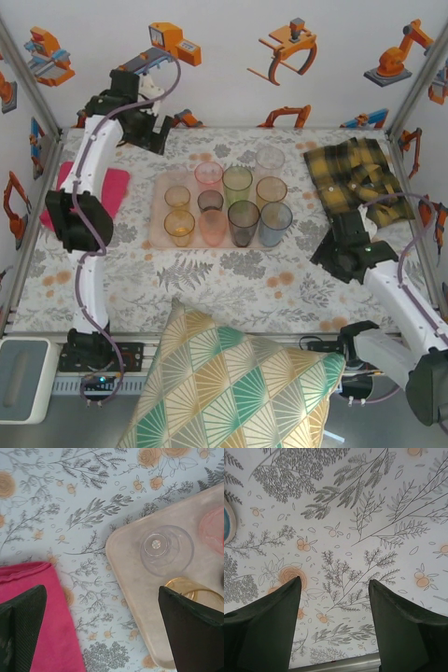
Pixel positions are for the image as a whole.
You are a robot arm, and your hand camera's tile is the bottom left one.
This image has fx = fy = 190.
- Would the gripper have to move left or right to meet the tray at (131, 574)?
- right
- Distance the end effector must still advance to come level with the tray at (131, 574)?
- 10.7 cm
